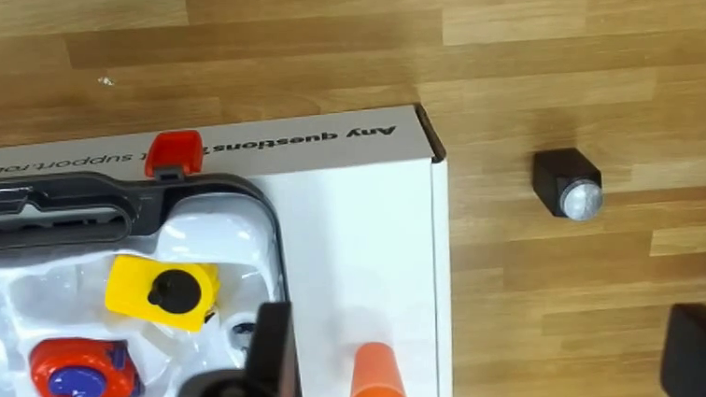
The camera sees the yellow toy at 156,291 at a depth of 40.3 cm.
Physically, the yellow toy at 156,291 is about 6.3 cm in length.
